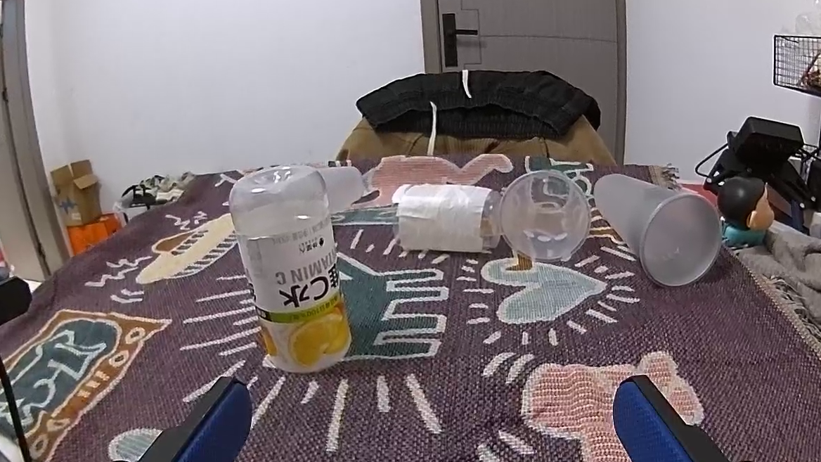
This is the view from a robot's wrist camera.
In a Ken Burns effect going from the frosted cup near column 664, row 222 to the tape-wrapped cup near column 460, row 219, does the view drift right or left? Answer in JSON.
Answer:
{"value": "left"}
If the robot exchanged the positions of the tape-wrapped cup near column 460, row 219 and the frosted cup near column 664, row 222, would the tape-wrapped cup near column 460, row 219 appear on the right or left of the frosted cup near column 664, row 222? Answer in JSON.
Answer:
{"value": "right"}
